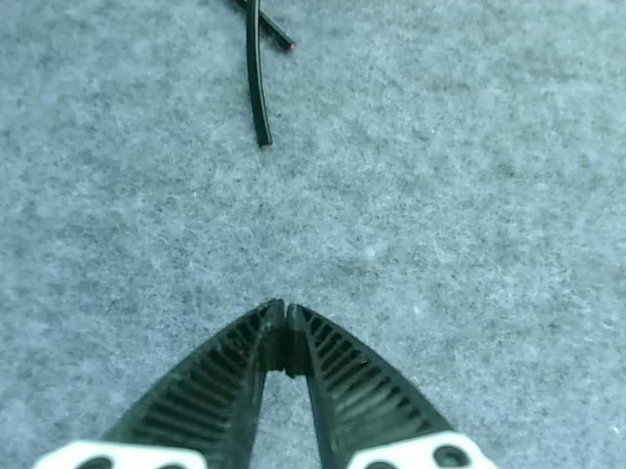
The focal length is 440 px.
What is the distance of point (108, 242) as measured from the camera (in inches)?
5.23

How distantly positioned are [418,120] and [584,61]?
64 millimetres

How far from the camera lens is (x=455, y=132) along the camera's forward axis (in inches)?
5.73

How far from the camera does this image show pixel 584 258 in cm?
14.3

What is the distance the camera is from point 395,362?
135 millimetres

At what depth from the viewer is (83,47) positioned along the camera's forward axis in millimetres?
141

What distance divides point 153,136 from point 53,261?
4.8 cm

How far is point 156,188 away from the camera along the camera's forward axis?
13.6 cm

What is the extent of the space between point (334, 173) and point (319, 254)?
0.087 ft

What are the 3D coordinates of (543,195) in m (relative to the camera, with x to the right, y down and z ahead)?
(0.072, -0.013, 0.145)

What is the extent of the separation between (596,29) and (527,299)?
0.325ft

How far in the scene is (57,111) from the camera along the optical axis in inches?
5.40

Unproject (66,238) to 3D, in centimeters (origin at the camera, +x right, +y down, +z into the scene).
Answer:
(-7.7, 0.1, 13.2)

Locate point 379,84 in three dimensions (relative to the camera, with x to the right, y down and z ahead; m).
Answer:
(0.018, -0.050, 0.146)

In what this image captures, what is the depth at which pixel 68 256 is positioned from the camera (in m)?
0.131

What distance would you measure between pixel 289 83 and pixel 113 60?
0.184ft

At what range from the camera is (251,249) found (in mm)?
135

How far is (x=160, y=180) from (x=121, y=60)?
42 mm
